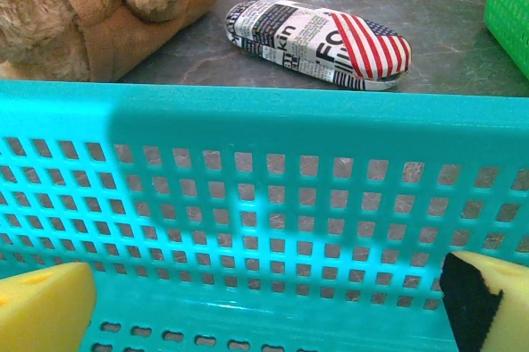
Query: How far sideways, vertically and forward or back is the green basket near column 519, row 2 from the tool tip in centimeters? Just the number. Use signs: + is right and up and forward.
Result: (18.1, 5.3, 20.3)
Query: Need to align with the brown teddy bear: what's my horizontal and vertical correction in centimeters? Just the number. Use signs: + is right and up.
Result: (-11.8, 4.7)
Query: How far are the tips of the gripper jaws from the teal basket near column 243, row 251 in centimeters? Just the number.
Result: 4.8
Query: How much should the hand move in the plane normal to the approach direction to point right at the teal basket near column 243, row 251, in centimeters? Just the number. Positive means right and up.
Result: (-0.9, -2.8)
